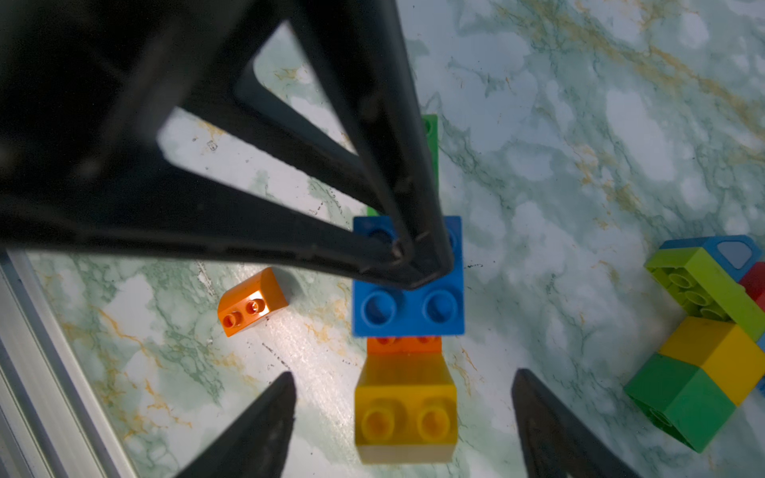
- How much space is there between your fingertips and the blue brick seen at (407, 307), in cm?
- The blue brick seen at (407, 307) is 4.0 cm away.
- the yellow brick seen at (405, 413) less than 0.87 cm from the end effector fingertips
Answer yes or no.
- No.
